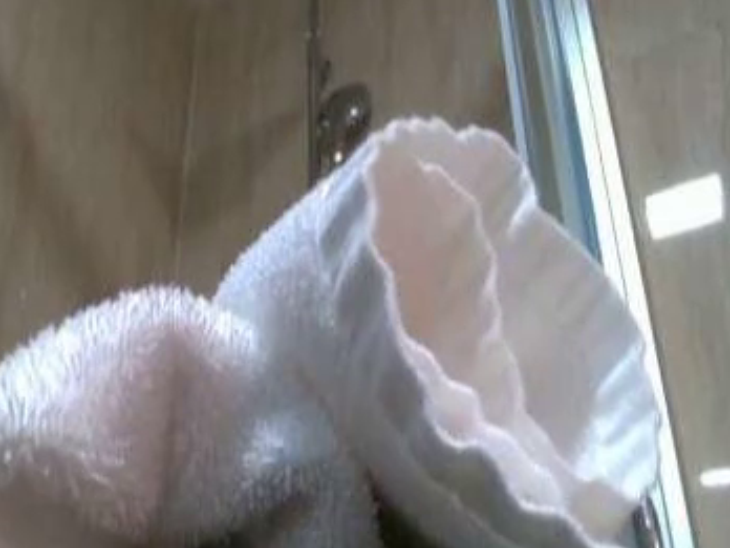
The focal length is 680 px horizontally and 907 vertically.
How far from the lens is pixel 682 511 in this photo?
81.1 cm

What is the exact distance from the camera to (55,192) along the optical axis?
115.3 cm

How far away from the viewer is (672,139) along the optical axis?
1038mm

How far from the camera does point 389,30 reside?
4.556 feet

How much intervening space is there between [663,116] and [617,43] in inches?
5.27

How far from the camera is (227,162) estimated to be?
1.46 metres

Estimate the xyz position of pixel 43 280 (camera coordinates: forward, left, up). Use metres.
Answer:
(1.086, 0.544, -0.006)

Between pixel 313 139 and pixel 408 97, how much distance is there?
0.20 meters

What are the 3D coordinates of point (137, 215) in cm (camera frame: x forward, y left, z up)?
(134.2, 46.4, 9.1)

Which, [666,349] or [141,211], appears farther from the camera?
[141,211]

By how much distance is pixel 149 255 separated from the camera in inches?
53.21

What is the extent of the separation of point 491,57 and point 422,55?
14.1 centimetres

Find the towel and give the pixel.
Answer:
(208,425)

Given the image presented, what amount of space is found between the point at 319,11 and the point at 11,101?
673mm

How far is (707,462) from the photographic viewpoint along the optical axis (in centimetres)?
86.6

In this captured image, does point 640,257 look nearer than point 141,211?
Yes

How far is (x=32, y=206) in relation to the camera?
1.10 metres
